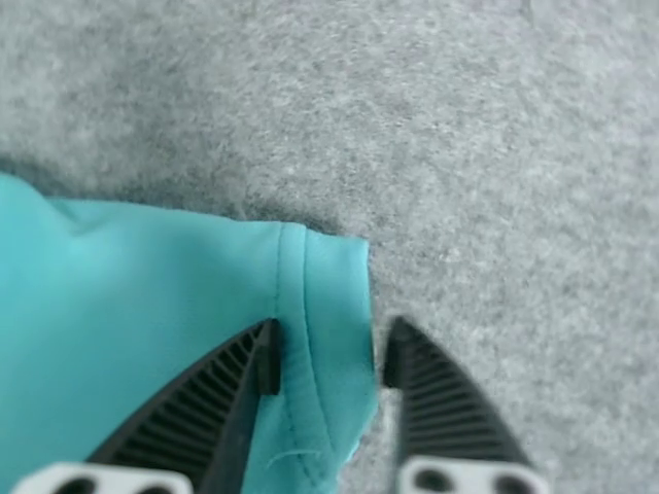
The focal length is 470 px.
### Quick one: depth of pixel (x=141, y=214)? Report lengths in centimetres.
13.8

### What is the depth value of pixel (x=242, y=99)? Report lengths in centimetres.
16.6

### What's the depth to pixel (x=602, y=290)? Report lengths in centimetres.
15.0

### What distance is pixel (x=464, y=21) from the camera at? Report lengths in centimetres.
17.8

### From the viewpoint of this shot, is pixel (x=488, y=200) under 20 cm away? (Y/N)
Y

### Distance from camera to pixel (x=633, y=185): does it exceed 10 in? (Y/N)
N

